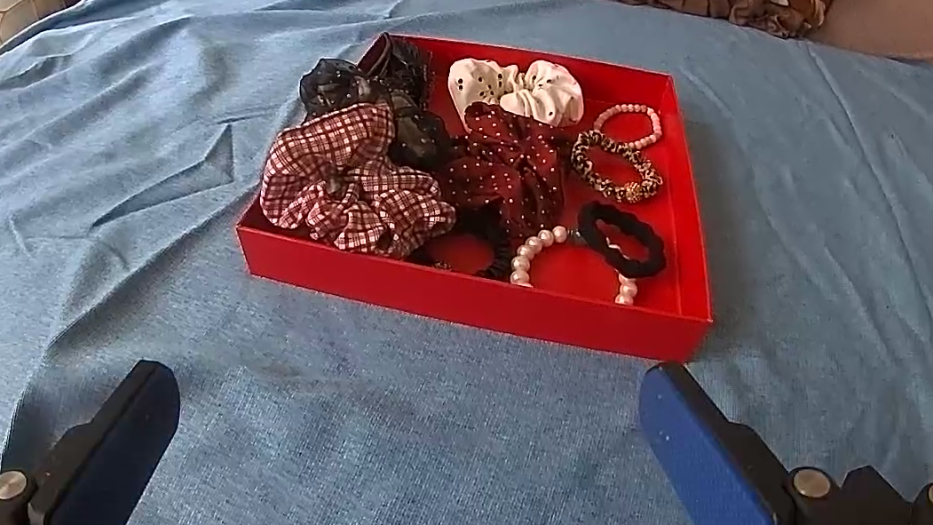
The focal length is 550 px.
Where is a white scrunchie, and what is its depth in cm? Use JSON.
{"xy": [546, 93], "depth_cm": 36.0}
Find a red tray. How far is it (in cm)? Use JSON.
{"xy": [571, 306], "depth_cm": 23.5}
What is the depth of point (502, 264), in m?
0.280
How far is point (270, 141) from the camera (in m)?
0.378
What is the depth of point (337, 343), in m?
0.256
